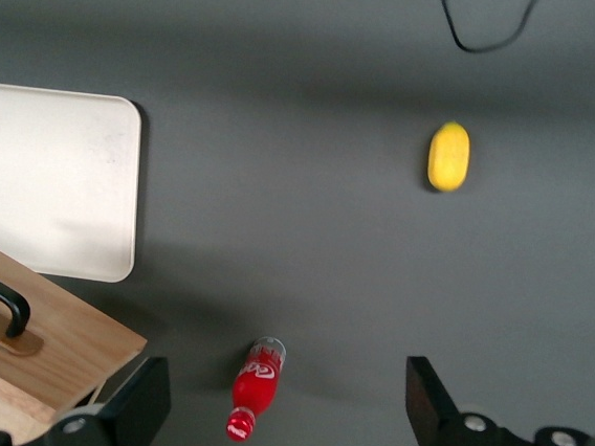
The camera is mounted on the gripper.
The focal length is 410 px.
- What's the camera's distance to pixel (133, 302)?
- Approximately 24.2 inches.
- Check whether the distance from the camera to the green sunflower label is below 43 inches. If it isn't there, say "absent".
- absent
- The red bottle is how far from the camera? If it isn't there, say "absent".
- Approximately 18.7 inches.
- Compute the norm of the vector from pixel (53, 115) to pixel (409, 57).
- Approximately 20.0 inches.
